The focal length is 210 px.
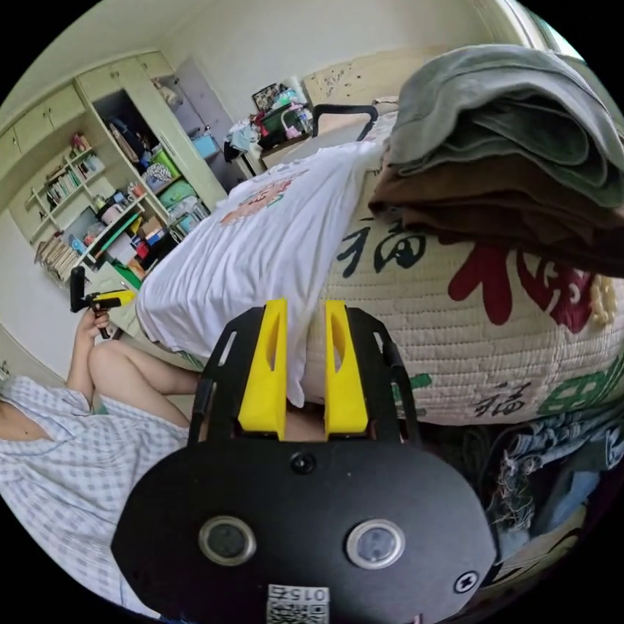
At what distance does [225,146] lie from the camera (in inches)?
67.31

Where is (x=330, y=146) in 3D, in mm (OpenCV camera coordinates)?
(80, -664, 667)

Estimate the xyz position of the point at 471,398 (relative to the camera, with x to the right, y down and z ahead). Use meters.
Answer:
(0.150, 0.082, 0.149)

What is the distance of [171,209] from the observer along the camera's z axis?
193.6 cm

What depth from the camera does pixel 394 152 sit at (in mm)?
188

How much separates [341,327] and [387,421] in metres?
0.048

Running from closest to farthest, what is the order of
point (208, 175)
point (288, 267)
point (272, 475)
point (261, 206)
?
1. point (272, 475)
2. point (288, 267)
3. point (261, 206)
4. point (208, 175)

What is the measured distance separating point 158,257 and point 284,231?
2.778 metres

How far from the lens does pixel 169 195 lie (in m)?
1.874

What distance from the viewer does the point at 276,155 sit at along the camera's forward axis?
170.7 cm

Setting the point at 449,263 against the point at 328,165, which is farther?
the point at 328,165

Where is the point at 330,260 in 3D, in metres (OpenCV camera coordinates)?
(0.021, -0.057, 0.221)

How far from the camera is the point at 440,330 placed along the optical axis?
5.96 inches

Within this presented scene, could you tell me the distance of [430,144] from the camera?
0.453ft

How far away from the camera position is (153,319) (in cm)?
38.1

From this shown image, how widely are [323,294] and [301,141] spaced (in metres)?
2.080

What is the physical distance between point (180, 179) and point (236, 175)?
0.964m

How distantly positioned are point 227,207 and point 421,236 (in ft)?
2.074

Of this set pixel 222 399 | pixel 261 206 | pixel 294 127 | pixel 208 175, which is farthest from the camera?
pixel 208 175

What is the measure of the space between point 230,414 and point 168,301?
361 mm

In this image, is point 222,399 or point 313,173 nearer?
point 222,399

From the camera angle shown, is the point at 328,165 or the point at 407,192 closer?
the point at 407,192

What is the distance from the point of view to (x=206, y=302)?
10.47 inches
